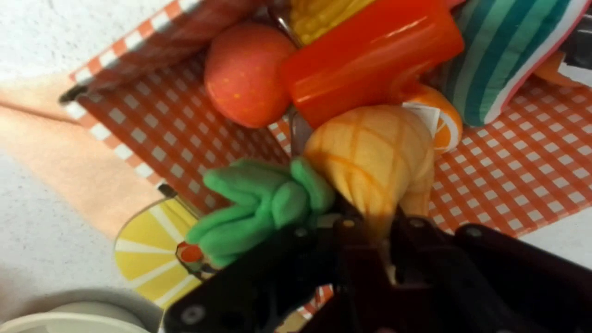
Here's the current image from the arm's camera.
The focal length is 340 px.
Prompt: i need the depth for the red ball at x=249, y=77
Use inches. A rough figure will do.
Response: 6 in or so.

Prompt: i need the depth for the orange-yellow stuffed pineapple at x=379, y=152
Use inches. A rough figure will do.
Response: 5 in or so.

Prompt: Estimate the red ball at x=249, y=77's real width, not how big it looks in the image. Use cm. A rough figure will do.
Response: I'd estimate 4 cm.

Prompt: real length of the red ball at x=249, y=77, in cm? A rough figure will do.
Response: Estimated 5 cm.

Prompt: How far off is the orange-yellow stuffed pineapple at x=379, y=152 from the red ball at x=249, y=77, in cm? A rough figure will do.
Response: approx 7 cm

